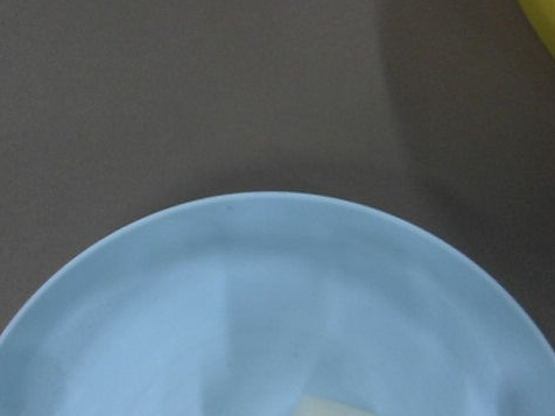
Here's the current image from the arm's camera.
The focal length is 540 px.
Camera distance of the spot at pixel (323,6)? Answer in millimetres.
180 mm
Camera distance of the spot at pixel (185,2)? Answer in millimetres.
179 mm
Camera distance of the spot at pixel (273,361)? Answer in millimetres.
171 mm
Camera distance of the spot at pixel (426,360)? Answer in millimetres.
171 mm
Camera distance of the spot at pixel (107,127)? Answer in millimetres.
176 mm
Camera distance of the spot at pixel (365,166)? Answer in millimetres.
178 mm
